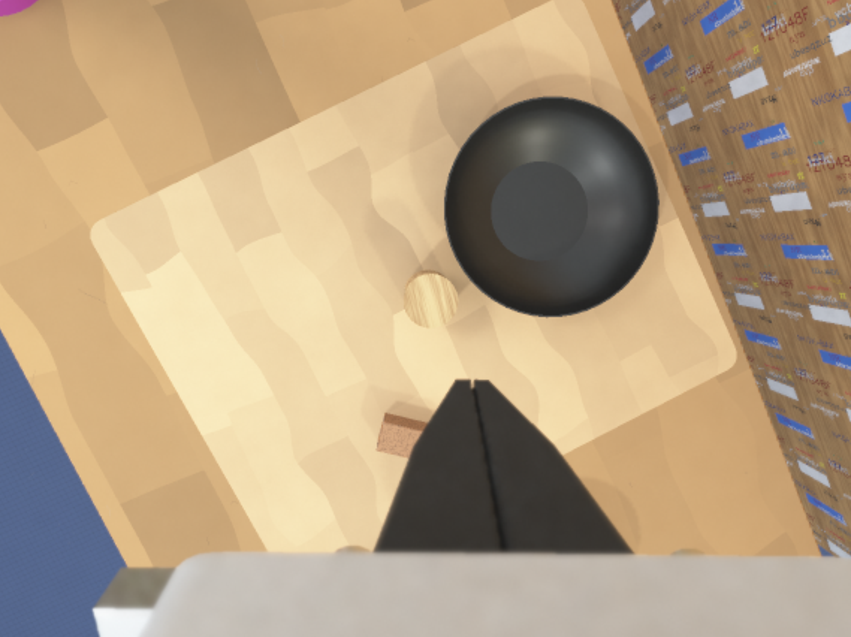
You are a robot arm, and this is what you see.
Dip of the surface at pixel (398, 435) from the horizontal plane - 1 deg
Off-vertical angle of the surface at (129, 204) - 88 deg
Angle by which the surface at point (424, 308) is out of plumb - 90 deg
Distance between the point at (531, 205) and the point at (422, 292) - 11.4 cm
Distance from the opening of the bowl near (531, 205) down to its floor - 3.5 cm
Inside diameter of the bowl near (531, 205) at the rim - 15.0 cm
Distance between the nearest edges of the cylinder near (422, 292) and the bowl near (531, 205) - 1.2 cm
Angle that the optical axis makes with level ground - 81 deg
